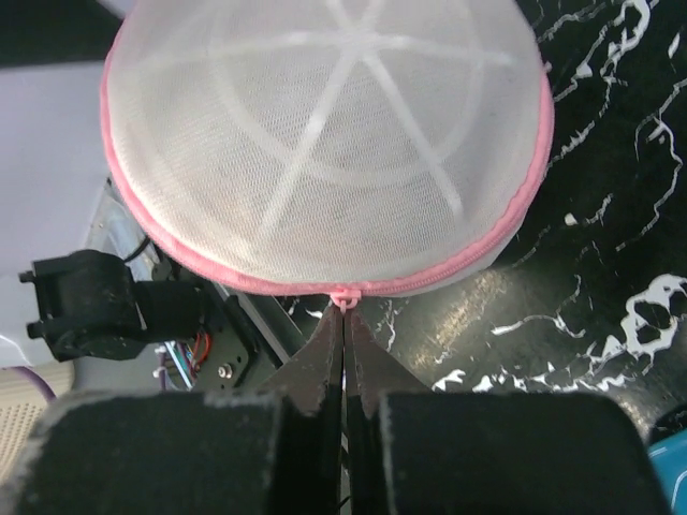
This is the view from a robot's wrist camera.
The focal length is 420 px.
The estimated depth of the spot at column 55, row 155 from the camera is 55.9 centimeters.
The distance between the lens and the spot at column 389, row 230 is 12.8 centimeters.
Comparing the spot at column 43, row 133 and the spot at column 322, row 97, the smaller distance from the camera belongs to the spot at column 322, row 97.
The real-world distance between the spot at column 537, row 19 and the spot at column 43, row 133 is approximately 58.0 centimeters.
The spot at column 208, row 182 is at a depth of 12.2 centimeters.
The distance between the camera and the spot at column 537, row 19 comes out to 24.6 centimeters.
